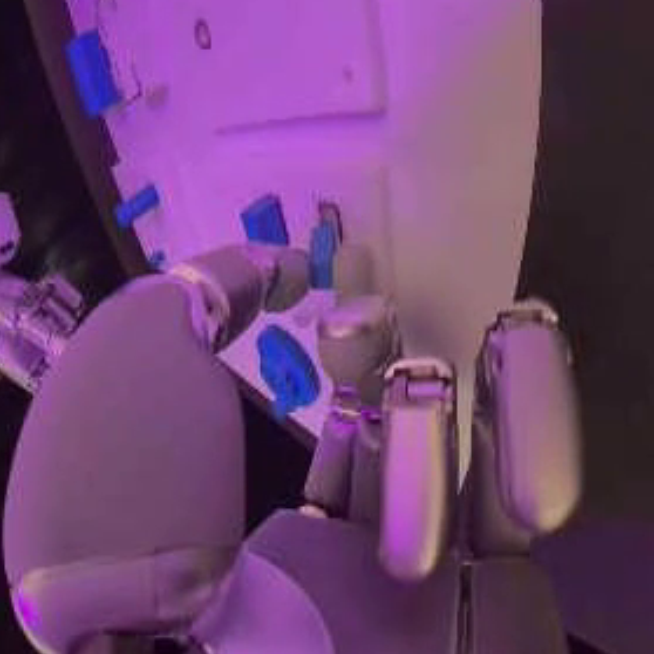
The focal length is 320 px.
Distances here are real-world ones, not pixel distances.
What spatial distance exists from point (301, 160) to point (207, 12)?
2.99 inches

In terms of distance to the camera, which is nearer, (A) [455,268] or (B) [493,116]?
(B) [493,116]

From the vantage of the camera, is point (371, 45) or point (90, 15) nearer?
point (371, 45)

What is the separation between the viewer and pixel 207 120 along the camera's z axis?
157 millimetres

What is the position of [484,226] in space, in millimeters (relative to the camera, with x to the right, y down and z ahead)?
(56, -28, 104)

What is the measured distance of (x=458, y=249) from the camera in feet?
0.38

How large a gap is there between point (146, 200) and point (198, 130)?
96mm

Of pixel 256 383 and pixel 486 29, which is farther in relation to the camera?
pixel 256 383

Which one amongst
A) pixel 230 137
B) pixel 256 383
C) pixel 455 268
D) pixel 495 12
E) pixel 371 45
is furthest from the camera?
pixel 256 383

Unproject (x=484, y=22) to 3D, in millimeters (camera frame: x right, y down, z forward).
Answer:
(48, -71, 71)

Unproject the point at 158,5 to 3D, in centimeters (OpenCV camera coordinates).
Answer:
(-9.2, -15.0, 12.9)

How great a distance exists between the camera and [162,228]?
27.5cm

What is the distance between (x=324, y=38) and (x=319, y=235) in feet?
0.21

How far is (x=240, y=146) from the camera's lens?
157 millimetres

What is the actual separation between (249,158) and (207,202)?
64mm

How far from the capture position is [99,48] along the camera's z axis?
0.596ft

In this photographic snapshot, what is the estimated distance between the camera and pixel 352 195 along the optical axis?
0.422ft

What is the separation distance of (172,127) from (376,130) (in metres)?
0.16

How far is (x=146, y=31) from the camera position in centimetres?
14.3

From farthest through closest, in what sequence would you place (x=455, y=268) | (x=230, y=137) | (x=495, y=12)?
(x=230, y=137), (x=455, y=268), (x=495, y=12)

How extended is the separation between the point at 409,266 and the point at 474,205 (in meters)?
0.04

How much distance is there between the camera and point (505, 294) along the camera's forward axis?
110 millimetres

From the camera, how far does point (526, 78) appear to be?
72mm
